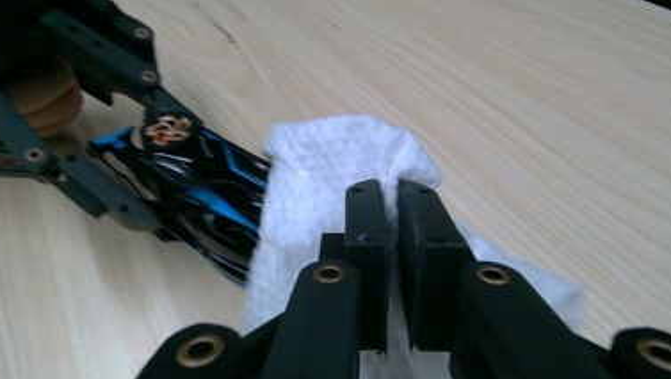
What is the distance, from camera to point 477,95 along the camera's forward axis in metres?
0.258

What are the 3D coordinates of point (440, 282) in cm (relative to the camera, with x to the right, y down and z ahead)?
(1.9, 1.7, 7.1)

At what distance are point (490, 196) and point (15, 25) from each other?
22.7 centimetres

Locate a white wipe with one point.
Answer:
[328, 164]

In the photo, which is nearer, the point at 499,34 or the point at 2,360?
the point at 2,360

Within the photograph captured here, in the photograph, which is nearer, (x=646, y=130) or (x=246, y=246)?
(x=246, y=246)

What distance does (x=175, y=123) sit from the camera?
161 millimetres

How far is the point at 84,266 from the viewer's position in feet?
0.627

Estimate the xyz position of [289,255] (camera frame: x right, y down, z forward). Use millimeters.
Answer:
(-13, 19, 110)

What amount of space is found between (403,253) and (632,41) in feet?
1.080

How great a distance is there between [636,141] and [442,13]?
186 mm

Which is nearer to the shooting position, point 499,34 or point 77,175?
point 77,175

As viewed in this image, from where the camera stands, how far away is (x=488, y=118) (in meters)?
0.243

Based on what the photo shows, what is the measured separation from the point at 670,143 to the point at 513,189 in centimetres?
10.8

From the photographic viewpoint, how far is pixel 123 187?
0.152 metres

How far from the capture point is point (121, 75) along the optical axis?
16.8 cm

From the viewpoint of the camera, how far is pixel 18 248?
19.9 centimetres

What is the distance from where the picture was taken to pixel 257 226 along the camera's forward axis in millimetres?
152
